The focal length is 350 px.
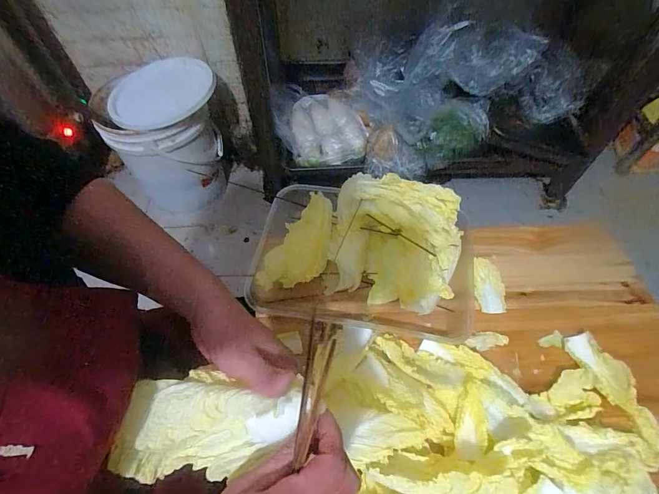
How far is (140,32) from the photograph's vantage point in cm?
110.6

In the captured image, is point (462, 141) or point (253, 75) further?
point (253, 75)

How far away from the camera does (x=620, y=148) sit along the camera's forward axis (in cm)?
144.5

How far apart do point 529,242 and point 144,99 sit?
1379 mm

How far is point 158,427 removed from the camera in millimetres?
284

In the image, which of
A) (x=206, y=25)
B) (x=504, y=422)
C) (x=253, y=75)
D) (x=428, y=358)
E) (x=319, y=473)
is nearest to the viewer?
(x=319, y=473)

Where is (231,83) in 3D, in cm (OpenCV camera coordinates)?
(-35.0, -58.8, 127.3)

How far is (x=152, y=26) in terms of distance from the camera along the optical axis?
43.24 inches

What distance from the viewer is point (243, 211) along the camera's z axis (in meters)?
1.393

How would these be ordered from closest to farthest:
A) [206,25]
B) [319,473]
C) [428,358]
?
[319,473] → [428,358] → [206,25]

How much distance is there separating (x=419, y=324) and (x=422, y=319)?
0.011m

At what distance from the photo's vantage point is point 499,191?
1.494m

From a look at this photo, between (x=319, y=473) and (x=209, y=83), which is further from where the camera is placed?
(x=209, y=83)

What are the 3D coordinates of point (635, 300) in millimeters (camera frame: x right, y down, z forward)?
(536, 93, 621)

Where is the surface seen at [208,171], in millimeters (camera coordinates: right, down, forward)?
(-447, -277, 1308)

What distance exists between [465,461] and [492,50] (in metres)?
1.171

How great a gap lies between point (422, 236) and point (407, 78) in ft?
2.937

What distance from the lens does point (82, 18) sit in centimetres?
104.9

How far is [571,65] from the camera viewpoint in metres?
1.287

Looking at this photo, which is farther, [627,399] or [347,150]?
[347,150]

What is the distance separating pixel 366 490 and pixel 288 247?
341mm

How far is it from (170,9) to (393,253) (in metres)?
1.066

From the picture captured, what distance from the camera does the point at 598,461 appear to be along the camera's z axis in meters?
0.463
